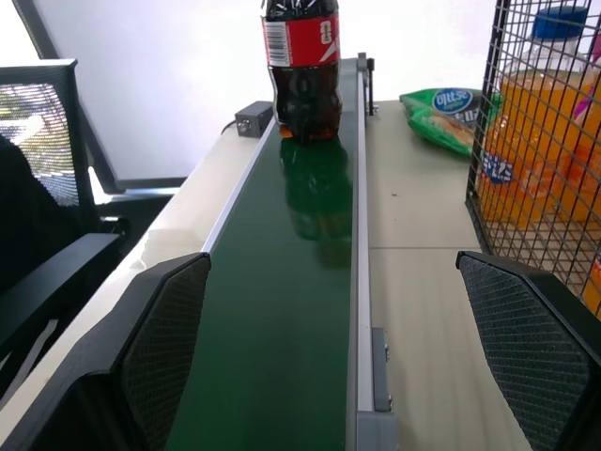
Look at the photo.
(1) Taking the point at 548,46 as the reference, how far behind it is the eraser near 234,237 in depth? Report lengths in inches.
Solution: not found
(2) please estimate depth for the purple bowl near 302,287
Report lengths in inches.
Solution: purple bowl not visible
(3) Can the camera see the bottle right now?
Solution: yes
